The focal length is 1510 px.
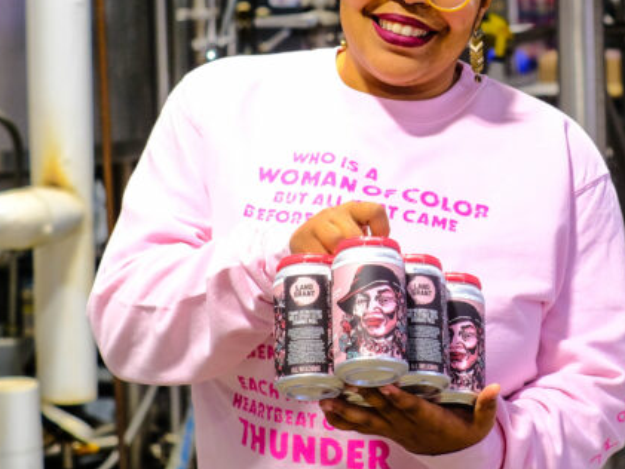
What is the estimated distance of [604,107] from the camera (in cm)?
343

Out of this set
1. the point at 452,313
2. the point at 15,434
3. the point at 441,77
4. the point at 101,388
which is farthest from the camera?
the point at 101,388

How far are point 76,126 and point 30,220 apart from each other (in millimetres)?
260

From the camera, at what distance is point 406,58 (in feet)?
4.96

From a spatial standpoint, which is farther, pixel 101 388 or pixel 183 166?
pixel 101 388

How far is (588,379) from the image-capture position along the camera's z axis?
151 centimetres

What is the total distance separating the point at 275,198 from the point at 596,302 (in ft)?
1.13

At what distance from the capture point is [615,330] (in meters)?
1.53

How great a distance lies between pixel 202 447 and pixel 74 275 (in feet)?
6.54

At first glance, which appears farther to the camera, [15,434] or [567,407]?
[15,434]

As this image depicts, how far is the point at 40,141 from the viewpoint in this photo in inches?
137

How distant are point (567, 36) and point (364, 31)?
1.86m

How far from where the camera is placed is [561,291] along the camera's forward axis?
5.09 feet

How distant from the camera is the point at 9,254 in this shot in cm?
398

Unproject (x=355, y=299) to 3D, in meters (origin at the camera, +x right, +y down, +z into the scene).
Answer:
(0.04, 0.05, 1.26)

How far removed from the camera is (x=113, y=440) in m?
4.34

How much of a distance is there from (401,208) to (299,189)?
103 millimetres

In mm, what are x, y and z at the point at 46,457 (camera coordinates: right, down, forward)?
(-797, 671, 4723)

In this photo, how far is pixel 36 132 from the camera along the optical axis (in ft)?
11.4

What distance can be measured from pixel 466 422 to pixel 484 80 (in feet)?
1.43

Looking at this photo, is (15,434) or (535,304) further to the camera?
(15,434)

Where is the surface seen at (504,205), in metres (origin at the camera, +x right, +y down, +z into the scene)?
(0.19, -0.03, 1.50)

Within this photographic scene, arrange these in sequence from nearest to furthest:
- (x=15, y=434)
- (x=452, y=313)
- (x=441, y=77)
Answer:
(x=452, y=313) → (x=441, y=77) → (x=15, y=434)
